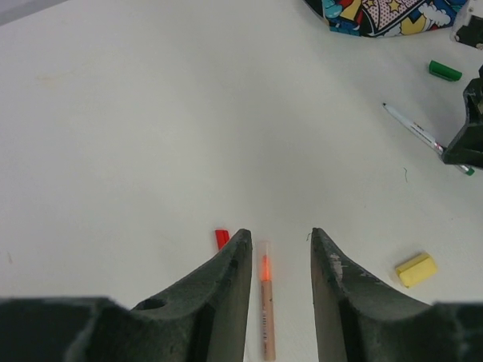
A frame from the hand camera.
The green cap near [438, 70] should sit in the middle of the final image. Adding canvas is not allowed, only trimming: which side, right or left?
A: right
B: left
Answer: B
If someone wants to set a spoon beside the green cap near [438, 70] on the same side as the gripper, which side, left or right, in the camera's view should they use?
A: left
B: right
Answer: A
